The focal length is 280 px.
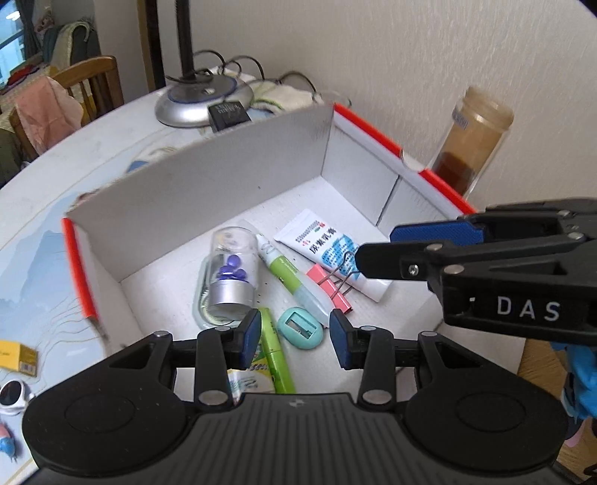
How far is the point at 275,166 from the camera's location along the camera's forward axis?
0.286 meters

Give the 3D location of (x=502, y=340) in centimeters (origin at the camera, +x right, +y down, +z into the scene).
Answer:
(24.4, 10.8, 24.9)

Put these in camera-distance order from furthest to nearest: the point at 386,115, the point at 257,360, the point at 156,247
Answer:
the point at 386,115 > the point at 156,247 > the point at 257,360

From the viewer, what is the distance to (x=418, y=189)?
0.235 m

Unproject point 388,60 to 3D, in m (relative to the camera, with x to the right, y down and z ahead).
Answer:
(0.159, -0.322, 0.380)

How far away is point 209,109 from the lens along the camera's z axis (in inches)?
14.20

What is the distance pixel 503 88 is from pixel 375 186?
11.19 inches

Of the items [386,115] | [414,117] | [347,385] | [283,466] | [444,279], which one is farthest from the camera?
[386,115]

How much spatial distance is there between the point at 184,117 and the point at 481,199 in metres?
0.531

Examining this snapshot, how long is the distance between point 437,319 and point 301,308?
14.4 cm

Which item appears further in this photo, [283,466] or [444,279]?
[444,279]

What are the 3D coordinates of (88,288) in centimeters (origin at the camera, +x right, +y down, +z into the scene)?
(-12.8, 2.4, 13.7)

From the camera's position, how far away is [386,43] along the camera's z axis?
359mm

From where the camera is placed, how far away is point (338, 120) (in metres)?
0.273

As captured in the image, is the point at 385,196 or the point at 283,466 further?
the point at 385,196

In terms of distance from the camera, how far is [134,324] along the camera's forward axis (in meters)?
0.209

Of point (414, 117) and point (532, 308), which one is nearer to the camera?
point (532, 308)

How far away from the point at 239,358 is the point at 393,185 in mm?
224

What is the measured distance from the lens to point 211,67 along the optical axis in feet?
2.183

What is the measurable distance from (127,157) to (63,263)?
0.188 meters

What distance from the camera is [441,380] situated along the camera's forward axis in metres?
0.061

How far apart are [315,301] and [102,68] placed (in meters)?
1.057

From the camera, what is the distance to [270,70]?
1.831 feet
